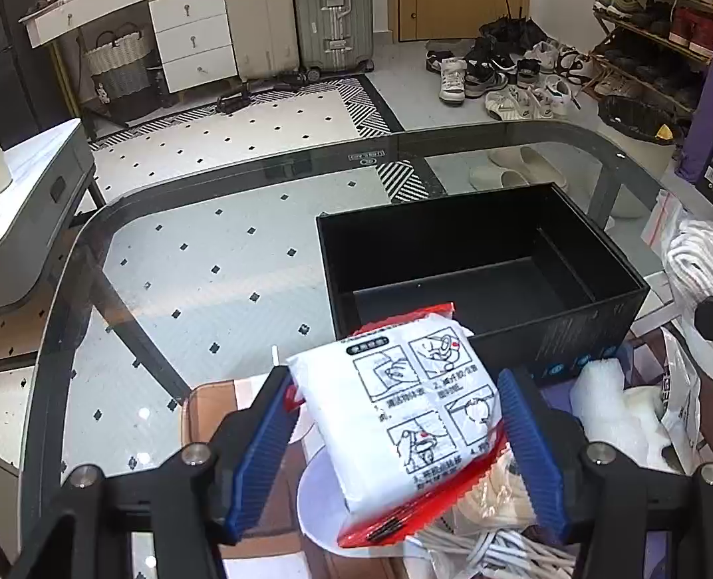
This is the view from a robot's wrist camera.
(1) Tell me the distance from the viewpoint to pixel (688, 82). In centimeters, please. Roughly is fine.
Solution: 98 cm
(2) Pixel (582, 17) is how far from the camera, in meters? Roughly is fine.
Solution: 1.51 m
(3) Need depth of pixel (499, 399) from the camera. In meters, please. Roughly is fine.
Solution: 0.10 m
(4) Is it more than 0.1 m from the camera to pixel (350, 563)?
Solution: Yes
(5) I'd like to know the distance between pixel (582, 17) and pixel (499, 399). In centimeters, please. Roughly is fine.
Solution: 229 cm
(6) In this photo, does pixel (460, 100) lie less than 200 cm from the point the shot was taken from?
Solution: Yes
